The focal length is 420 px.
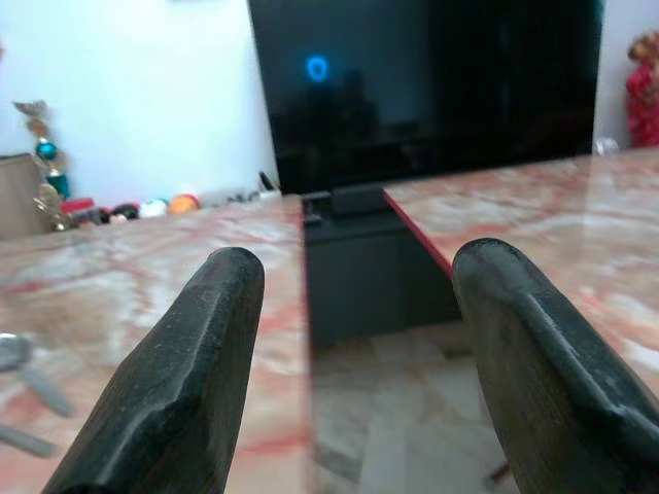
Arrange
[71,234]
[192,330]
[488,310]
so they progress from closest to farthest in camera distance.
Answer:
[192,330]
[488,310]
[71,234]

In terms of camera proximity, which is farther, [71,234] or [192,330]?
[71,234]

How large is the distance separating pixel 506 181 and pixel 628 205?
0.867ft

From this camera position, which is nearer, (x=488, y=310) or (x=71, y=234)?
(x=488, y=310)

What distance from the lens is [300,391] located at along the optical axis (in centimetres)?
32.4

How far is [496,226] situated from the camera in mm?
627

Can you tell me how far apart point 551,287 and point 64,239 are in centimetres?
103.2

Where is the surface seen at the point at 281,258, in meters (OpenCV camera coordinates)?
(-0.074, 0.017, 0.600)

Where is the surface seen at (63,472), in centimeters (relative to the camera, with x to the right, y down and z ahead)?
(-3.4, 2.8, 5.2)

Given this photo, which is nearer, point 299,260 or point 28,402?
point 28,402

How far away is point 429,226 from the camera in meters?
0.662

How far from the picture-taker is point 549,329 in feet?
0.217

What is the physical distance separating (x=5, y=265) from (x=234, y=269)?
923mm

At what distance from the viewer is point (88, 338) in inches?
17.89

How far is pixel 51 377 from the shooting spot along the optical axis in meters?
0.391

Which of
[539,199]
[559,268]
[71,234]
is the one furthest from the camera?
[71,234]

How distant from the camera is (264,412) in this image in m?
0.308

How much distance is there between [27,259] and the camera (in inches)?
31.40

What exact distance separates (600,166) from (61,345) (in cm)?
101.4

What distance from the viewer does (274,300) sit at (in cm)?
47.7

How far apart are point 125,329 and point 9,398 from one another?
115 mm

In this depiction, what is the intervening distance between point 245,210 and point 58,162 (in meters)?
0.967

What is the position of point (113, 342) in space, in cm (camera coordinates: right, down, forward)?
(-23.0, 10.0, 43.6)
